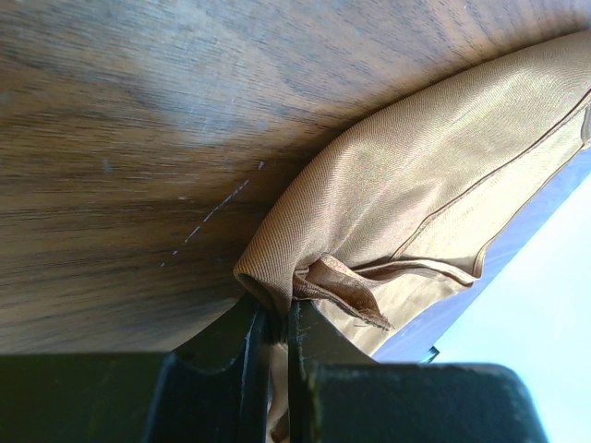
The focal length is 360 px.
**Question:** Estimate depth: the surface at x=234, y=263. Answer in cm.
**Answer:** 13.2 cm

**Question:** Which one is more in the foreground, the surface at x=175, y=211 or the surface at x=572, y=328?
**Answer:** the surface at x=175, y=211

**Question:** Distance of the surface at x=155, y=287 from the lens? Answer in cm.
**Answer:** 11.5 cm

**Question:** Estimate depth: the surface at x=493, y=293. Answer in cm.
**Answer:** 59.1 cm

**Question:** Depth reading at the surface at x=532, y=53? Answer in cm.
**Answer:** 15.0 cm

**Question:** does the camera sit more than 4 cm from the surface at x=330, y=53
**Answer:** yes

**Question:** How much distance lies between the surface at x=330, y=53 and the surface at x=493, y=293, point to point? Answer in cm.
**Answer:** 60.5 cm

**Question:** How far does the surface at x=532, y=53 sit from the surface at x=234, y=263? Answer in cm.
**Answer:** 15.1 cm

